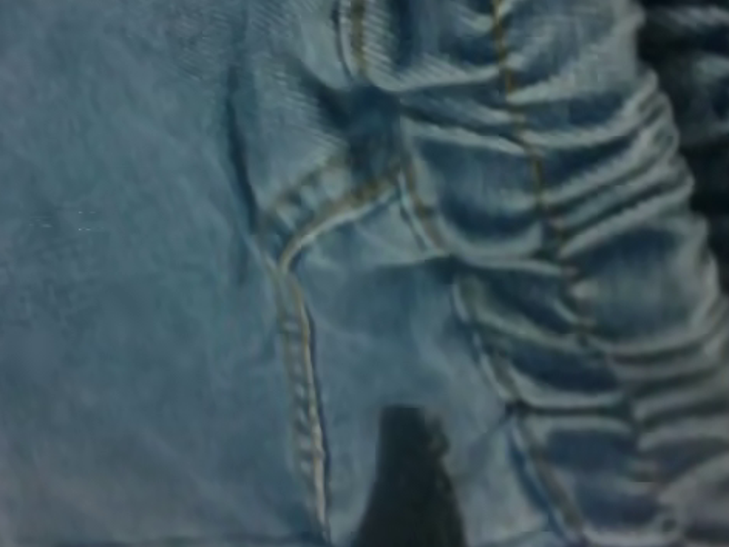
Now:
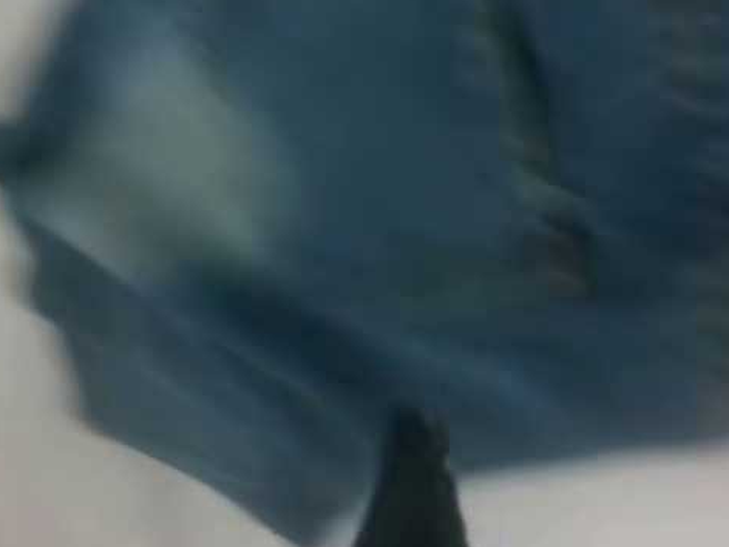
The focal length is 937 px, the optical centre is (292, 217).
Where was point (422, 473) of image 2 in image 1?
on the gripper
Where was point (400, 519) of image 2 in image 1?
on the gripper
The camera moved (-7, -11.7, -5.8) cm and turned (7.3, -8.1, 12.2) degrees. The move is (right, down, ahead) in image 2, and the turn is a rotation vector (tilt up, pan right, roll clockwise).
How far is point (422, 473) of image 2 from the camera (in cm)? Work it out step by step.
In image 1: it moves with the camera, so can't triangulate
Estimated depth ~ 10.6 cm
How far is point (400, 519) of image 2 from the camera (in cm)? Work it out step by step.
In image 1: it moves with the camera, so can't triangulate
Estimated depth ~ 9.5 cm
